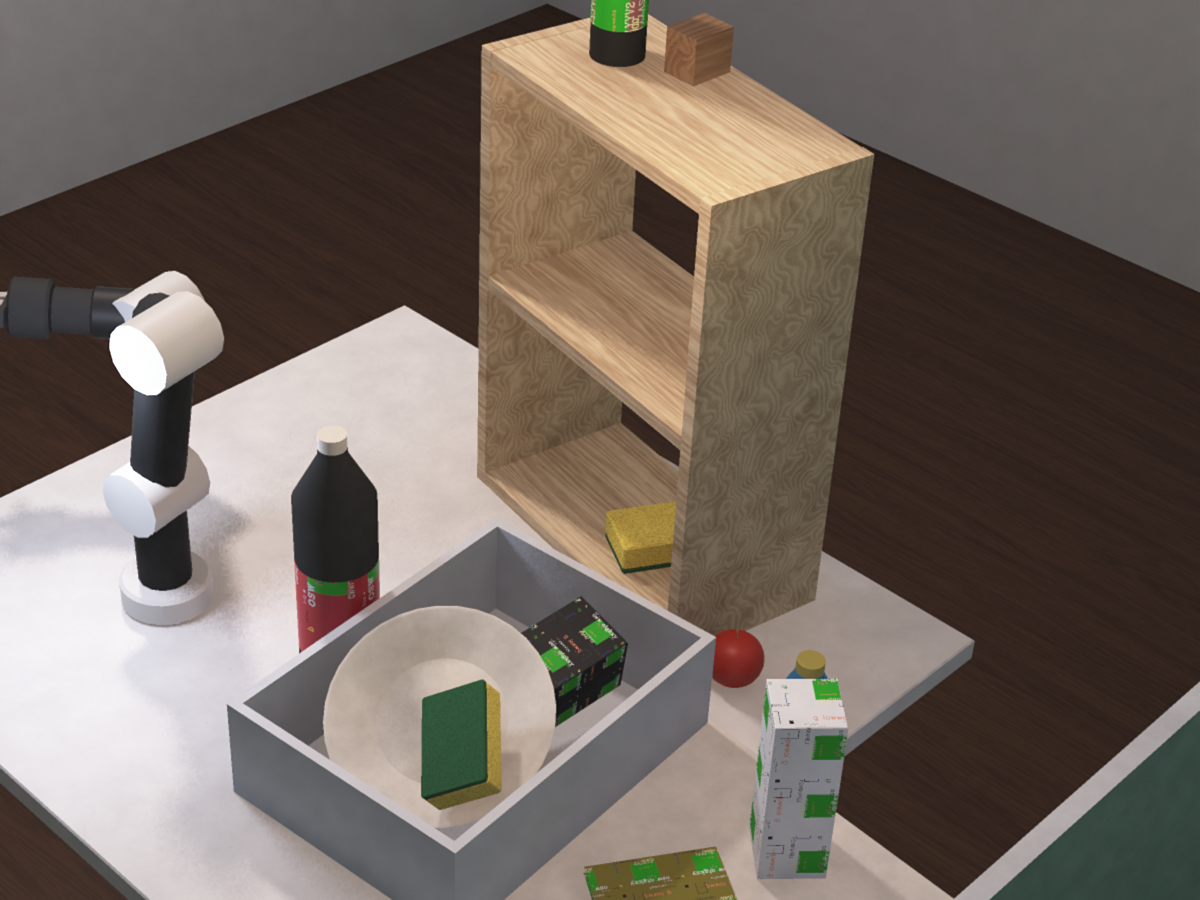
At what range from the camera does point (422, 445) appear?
2646mm

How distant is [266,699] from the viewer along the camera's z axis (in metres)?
2.109

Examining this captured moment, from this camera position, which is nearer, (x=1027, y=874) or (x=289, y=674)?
(x=1027, y=874)

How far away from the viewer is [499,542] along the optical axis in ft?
7.659

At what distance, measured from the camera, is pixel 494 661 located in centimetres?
212.6

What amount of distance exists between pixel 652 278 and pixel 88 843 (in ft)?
2.878

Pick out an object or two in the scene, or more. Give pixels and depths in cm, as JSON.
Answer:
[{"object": "plate", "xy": [423, 668], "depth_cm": 213.2}, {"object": "block", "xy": [698, 49], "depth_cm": 218.4}]

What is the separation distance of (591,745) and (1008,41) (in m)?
2.817

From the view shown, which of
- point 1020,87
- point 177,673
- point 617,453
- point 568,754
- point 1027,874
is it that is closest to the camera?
point 1027,874

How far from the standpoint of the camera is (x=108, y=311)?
2.413 m

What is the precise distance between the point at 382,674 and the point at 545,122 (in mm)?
646

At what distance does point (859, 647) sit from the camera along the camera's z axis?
7.776 feet

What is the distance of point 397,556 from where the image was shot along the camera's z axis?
8.091 feet

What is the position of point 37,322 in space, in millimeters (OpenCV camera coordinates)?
(-635, -144, 2403)

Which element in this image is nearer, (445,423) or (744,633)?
(744,633)

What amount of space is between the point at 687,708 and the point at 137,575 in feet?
2.094

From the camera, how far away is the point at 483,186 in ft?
7.731

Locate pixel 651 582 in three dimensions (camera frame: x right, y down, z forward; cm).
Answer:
(5.9, 15.1, 242.0)
